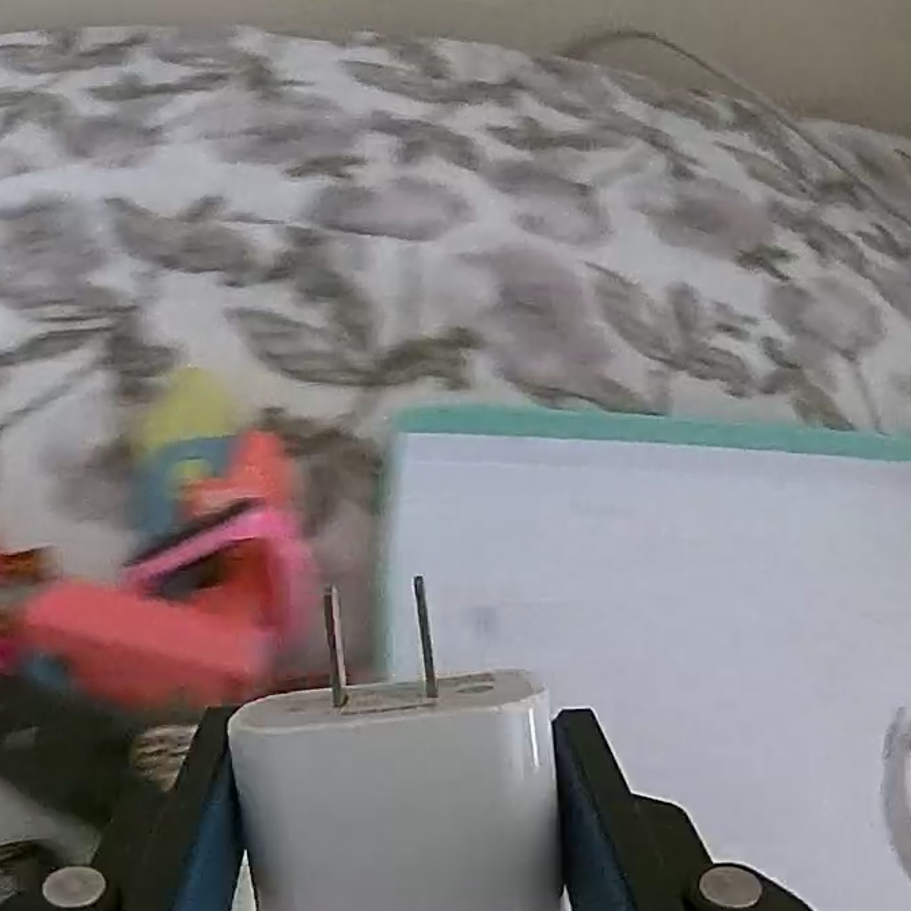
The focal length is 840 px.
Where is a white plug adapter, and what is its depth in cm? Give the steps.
Location: (398, 807)
Edge pixels: (243, 812), (554, 783)
Size in pixels = √((554 − 243)² + (812 − 783)²) = 312 px
Real size ≈ 4.1 cm
Depth = focal length × real size ÷ size in pixels = 840 × 4.1 ÷ 312 = 11.0 cm
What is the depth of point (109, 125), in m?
0.378
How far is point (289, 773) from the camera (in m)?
0.101
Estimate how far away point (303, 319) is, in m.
0.330
